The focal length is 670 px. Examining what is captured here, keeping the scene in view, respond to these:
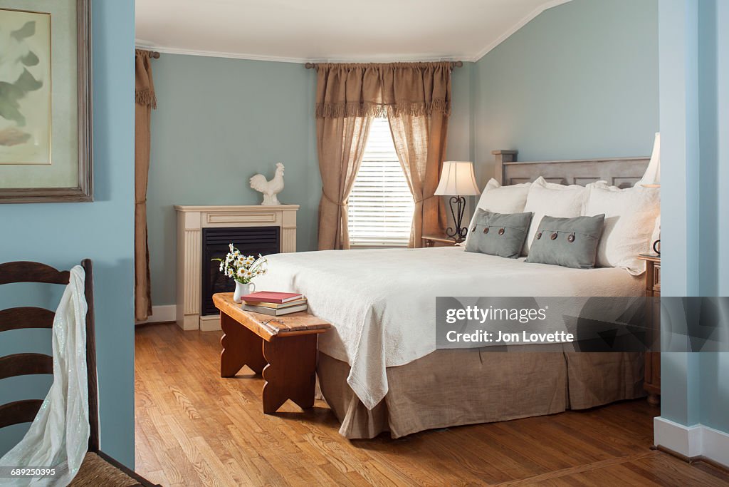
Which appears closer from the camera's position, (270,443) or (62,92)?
(62,92)

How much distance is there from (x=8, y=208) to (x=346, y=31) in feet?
13.2

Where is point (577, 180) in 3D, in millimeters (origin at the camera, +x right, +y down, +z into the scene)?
(1546, -460, 4828)

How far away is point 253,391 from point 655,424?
214 cm

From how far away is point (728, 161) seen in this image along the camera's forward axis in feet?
9.11

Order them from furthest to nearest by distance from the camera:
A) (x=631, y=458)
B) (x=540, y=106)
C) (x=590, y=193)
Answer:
1. (x=540, y=106)
2. (x=590, y=193)
3. (x=631, y=458)

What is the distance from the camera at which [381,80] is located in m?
6.11

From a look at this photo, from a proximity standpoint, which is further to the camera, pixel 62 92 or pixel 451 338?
pixel 451 338

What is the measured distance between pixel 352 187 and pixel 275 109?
40.0 inches

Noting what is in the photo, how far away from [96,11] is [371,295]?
1.63 meters

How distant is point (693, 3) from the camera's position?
2.83m

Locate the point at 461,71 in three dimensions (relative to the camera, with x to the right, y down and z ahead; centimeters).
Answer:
(91, -161, 626)

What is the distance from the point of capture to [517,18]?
548 centimetres

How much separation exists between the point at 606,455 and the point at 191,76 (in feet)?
14.8

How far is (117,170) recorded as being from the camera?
2141 millimetres

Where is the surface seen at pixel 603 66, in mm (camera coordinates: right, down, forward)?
(1710, -1264, 4766)

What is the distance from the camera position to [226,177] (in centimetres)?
595

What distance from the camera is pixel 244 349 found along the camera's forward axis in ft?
13.7

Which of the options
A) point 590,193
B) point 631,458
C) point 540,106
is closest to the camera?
point 631,458

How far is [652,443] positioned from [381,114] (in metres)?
3.90

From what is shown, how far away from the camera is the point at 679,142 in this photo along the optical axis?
113 inches

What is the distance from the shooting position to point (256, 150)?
6043 millimetres

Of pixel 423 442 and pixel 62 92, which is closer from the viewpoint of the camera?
pixel 62 92
